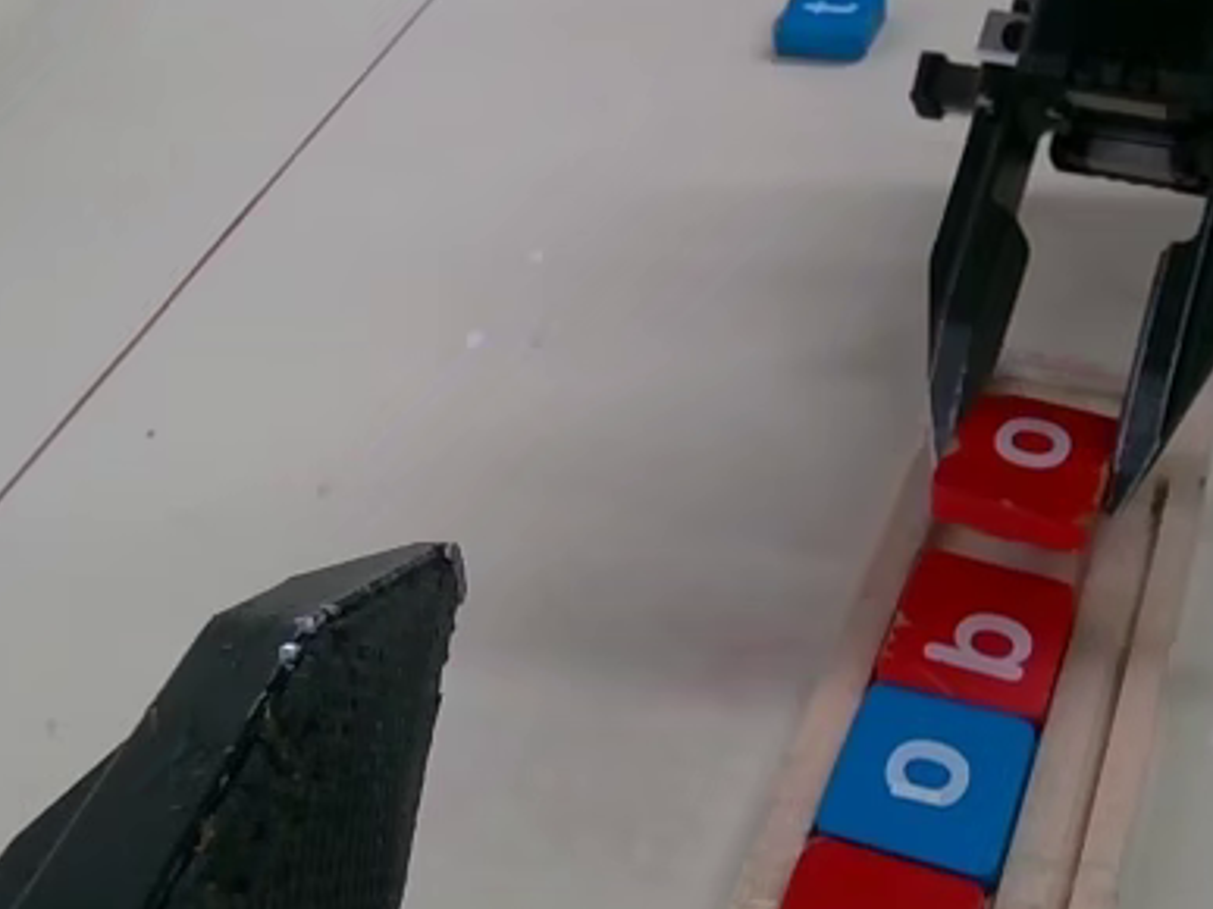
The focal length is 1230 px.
Q1. To slide the blue block near (929, 788) away from the centre of the photo, which side of it should I push, left or right?
A1. Left

Q2. Suppose a toy car drives from the blue block near (929, 788) straight to the photo's right side. Does it have to cross the middle of the photo?
A2. No

